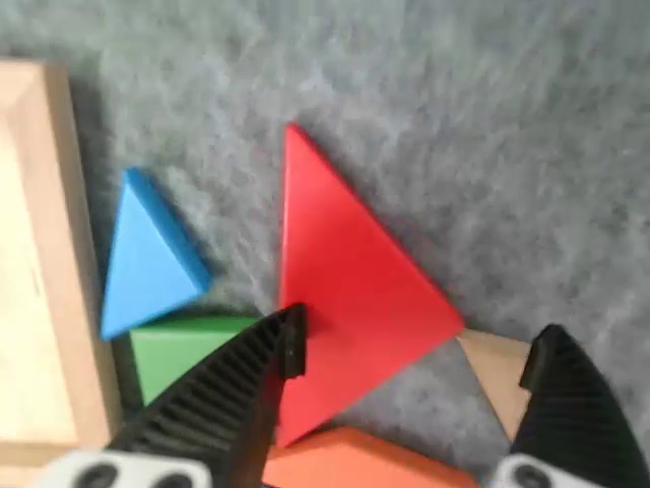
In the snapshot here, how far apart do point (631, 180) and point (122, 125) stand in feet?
0.41

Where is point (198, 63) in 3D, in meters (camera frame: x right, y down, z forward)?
(-0.028, -0.040, 0.106)

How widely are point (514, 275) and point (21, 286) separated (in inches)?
5.20

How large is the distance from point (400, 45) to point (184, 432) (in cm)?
9.0

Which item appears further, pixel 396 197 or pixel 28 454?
pixel 28 454

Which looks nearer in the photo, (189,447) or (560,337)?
(189,447)

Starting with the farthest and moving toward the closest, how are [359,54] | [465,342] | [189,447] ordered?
[465,342]
[359,54]
[189,447]

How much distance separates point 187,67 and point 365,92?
0.135 feet

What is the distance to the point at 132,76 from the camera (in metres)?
0.11

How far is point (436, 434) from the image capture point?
0.476ft

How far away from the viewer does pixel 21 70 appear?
0.318 ft

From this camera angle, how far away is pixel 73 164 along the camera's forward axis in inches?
4.31

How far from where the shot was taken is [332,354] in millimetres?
126

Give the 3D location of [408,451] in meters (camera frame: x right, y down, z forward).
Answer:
(0.028, 0.067, 0.146)

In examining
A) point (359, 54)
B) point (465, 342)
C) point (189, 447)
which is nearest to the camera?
point (189, 447)

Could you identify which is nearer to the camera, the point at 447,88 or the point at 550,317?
the point at 447,88

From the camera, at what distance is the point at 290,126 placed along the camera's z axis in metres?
0.10

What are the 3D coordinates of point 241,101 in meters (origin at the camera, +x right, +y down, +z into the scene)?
(-0.018, -0.032, 0.108)

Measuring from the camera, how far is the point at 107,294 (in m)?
0.12

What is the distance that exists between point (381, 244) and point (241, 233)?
0.04m

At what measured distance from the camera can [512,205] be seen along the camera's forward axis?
0.380 feet

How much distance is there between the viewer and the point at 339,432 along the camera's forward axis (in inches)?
5.51

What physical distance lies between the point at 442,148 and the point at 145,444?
0.09m
